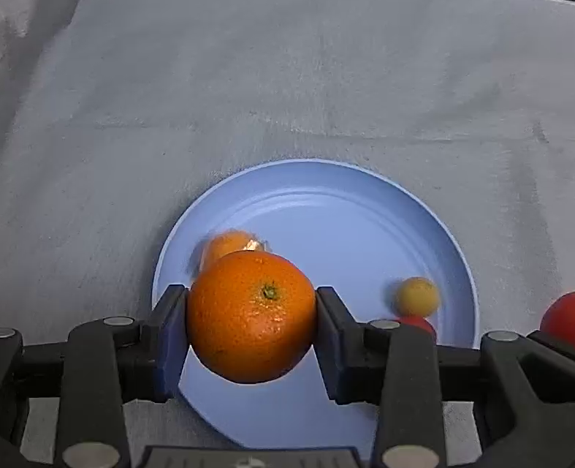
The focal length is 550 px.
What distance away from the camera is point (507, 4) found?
53.3cm

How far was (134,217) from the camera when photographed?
1.159 ft

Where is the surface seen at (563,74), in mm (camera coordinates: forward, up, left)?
(490, 154, -287)

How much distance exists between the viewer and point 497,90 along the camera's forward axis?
46.7 cm

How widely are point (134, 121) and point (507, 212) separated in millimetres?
297

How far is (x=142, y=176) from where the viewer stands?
370 millimetres

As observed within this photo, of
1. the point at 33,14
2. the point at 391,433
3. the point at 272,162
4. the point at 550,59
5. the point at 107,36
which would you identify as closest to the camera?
the point at 391,433

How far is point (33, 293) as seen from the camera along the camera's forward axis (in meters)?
0.310

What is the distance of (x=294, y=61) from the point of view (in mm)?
455

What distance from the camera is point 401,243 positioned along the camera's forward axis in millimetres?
367

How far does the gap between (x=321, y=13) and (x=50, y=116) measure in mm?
272

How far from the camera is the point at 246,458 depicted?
0.212 feet

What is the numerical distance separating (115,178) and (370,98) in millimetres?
220

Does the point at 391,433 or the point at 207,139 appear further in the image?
the point at 207,139

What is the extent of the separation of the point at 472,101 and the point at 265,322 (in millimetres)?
395

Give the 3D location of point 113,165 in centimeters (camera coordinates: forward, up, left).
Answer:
(37.0, 4.7, 12.3)

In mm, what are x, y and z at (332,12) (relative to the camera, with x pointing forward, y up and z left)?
(493, 213, -45)

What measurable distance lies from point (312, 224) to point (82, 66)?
23.2 cm

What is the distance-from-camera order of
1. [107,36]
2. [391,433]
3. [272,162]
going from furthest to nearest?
[107,36] > [272,162] > [391,433]

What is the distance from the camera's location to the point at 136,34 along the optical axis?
1.459 feet

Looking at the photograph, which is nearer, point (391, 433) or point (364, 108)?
point (391, 433)

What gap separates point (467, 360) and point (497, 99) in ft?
1.376
